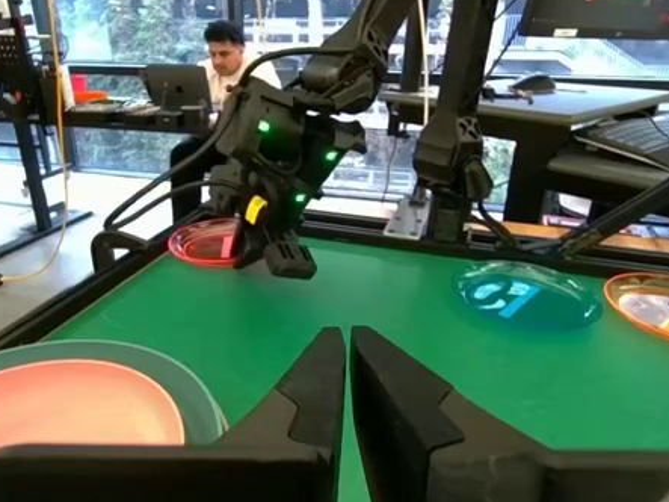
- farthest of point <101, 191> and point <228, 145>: point <101, 191>
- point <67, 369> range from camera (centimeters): 36
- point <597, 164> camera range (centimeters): 91
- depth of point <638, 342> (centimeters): 51
